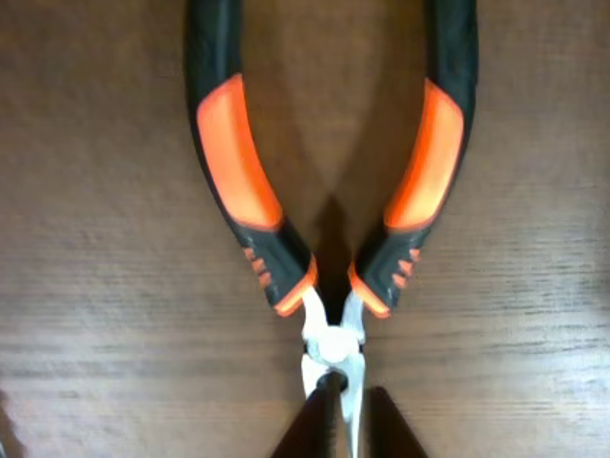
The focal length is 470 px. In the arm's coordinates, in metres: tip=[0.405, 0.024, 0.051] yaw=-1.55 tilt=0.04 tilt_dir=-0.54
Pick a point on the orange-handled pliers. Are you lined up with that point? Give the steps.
Orange-handled pliers: at (280, 256)
Spot straight below the gripper: (347, 292)
Offset right in the picture ≈ -0.018 m
Offset up in the picture ≈ 0.017 m
Picture right, in the arm's axes = (cos(yaw), sin(yaw)) = (cos(-1.55), sin(-1.55)) = (0.021, -1.000)
Picture up, in the arm's axes = (-sin(yaw), cos(yaw)) = (1.000, 0.021)
Move = offset right × picture right + offset up × picture up = -0.018 × (0.021, -1.000) + 0.017 × (1.000, 0.021) = (0.017, 0.018) m
Target = tip + move = (0.405, 0.024) + (0.017, 0.018) = (0.422, 0.042) m
Distance to move = √(0.017² + 0.018²) = 0.025 m
Lined up (within 0.02 m)? 0.025 ≥ 0.02, so no
